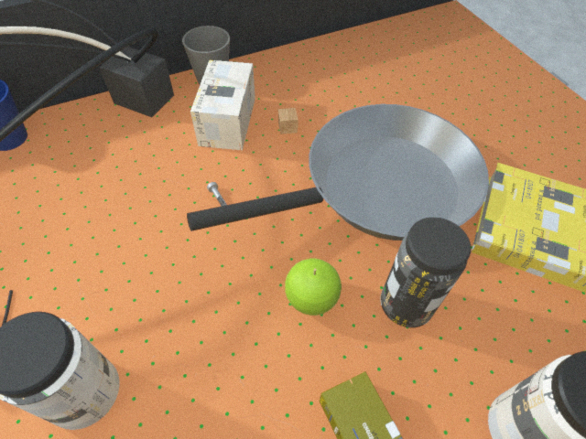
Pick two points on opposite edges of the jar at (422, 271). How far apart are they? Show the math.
Real span ≈ 6.0 cm
Edge pixels: (397, 254), (450, 290)
Apparent span = sqrt((450 - 397)^2 + (290 - 254)^2) = 64 px
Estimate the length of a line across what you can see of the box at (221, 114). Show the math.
Real span ≈ 13.6 cm
Edge pixels: (219, 148), (226, 61)
Apparent span = sqrt((226 - 219)^2 + (148 - 61)^2) = 87 px
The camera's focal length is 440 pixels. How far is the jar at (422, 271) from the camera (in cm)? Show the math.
Depth = focal length * real span / apparent span = 440 * 6.0 / 64 = 41.2 cm
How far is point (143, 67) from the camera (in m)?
0.661
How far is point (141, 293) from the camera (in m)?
0.526
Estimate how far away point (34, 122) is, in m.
0.693
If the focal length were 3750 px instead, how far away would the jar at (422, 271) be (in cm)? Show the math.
Depth = focal length * real span / apparent span = 3750 * 6.0 / 64 = 351.6 cm
